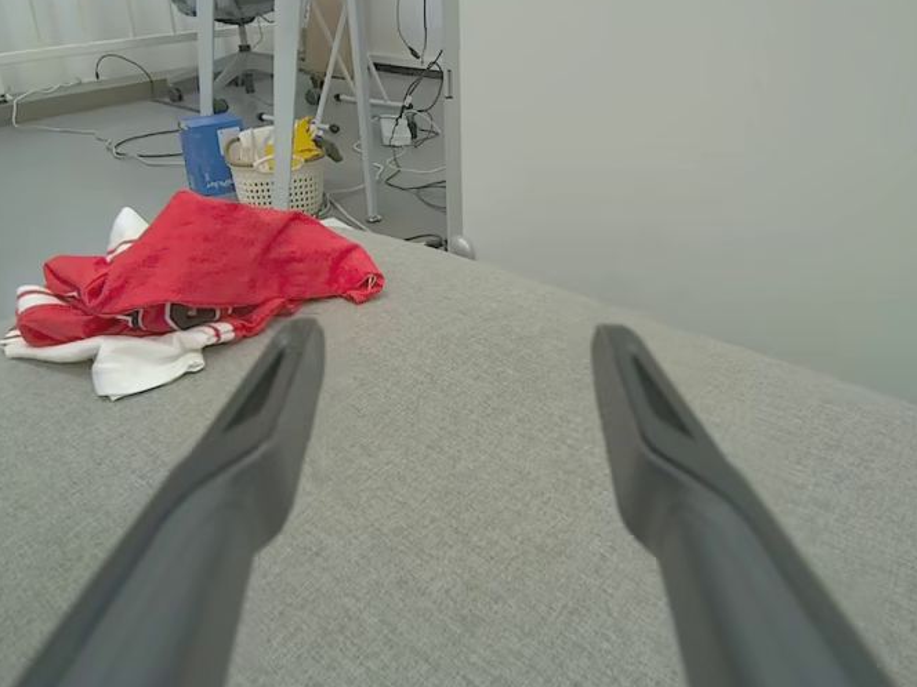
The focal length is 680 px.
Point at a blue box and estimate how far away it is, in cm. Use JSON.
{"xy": [205, 131], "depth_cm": 177.4}
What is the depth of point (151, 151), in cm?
232.4
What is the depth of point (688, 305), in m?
0.681
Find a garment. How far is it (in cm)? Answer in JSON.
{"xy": [198, 276], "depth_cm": 39.0}
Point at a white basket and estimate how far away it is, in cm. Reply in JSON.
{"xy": [253, 180], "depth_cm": 161.2}
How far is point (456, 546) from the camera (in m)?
0.270
